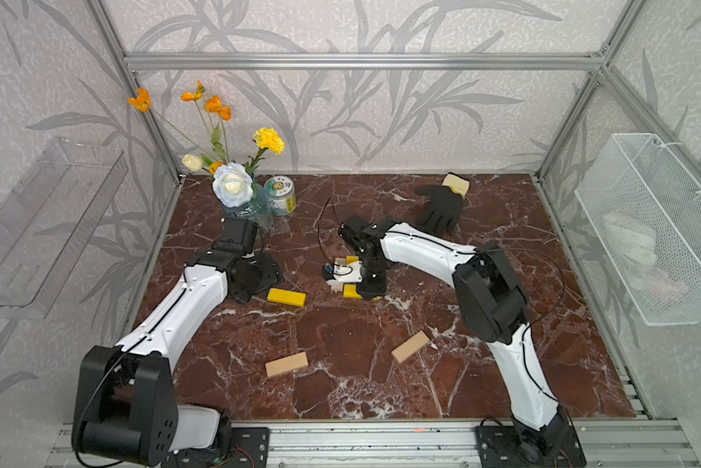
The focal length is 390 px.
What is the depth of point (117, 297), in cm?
97.2
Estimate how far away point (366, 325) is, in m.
0.917
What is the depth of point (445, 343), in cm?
89.2
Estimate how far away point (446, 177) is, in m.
1.206
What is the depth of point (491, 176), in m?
1.245
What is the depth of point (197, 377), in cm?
84.2
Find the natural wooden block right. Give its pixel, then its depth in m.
(404, 351), 0.875 m
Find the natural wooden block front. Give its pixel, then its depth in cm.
(298, 360), 85.8 cm
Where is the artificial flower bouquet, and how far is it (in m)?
(233, 186), 0.756 m
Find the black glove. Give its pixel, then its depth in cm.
(442, 205), 115.7 cm
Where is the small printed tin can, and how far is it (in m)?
(280, 191), 1.076 m
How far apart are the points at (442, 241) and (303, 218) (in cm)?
55.6
